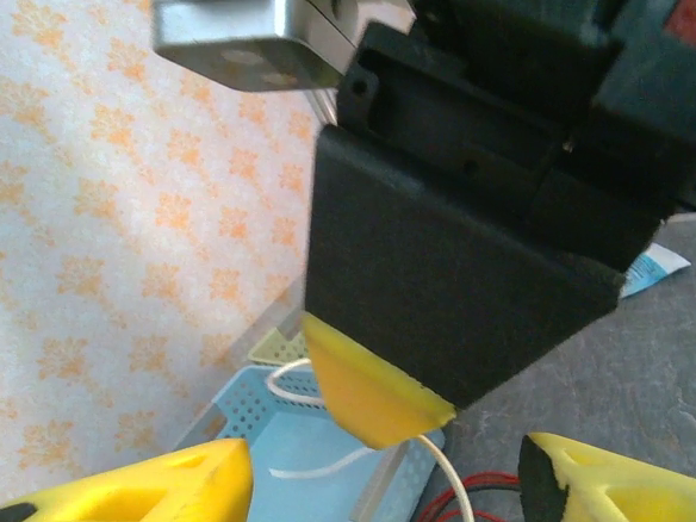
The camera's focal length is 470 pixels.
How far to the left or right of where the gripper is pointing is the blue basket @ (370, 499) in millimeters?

left 8

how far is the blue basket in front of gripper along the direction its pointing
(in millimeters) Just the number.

179

